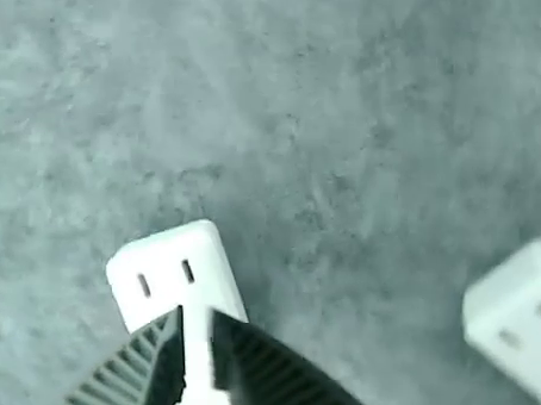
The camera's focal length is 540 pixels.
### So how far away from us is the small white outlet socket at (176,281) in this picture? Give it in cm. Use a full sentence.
The camera is separated from the small white outlet socket at (176,281) by 14.5 cm.

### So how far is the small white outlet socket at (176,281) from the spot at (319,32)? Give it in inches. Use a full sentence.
Taking depth into account, the small white outlet socket at (176,281) and the spot at (319,32) are 3.3 in apart.

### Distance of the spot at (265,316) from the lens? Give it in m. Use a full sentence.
The depth of the spot at (265,316) is 0.160 m.

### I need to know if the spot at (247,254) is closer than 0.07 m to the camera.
No

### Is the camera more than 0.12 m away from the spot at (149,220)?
Yes

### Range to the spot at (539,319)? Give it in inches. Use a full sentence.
Measured from the camera, the spot at (539,319) is 5.5 in away.

